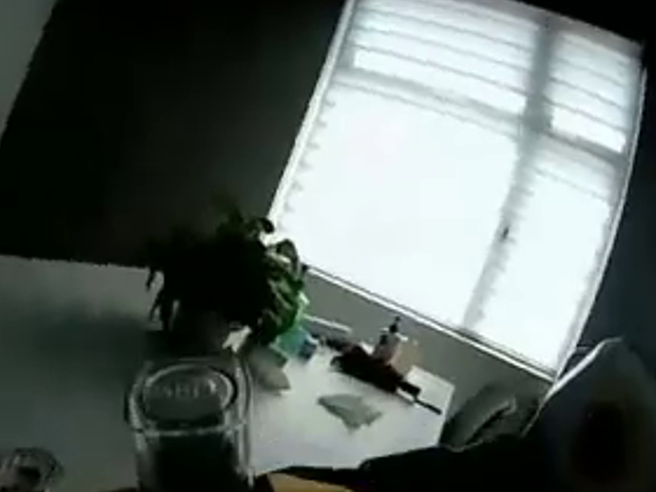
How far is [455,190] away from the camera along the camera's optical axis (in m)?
2.483

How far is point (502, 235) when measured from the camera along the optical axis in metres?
2.389

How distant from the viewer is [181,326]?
1047 mm

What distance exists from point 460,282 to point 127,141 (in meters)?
2.222

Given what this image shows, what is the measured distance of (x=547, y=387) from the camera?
2194mm

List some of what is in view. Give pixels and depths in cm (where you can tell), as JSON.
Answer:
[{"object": "clear jar", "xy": [188, 439]}, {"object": "potted plant", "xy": [230, 279], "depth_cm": 106.0}]

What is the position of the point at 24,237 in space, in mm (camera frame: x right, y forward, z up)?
(-2154, 3062, 68)

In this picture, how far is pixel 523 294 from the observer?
2.332m

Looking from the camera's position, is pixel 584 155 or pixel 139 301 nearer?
pixel 139 301

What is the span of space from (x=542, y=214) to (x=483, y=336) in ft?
2.179

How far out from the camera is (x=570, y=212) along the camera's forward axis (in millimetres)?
2292

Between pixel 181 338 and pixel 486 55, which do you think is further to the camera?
pixel 486 55

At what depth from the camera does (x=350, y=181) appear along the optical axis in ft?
8.731

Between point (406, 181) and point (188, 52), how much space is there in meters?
1.631

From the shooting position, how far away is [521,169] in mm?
2390

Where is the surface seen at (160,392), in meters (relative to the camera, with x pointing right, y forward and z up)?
(-0.036, 0.101, -0.032)

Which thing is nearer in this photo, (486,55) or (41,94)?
(486,55)

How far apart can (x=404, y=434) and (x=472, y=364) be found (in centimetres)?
132.3
